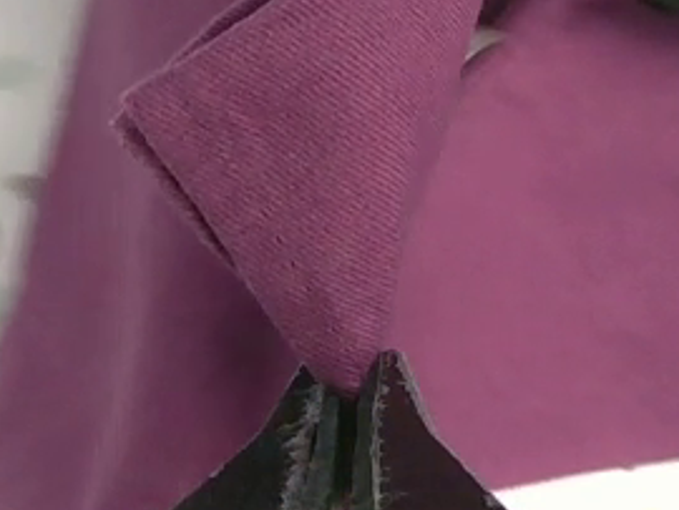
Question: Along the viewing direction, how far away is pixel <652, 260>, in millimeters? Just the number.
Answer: 361

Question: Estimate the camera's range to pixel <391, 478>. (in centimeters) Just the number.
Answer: 10

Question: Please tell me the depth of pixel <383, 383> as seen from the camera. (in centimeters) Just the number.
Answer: 13

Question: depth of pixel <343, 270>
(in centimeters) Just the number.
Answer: 13

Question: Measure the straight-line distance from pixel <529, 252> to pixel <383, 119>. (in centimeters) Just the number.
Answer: 20

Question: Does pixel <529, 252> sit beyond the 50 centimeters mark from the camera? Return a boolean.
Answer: False

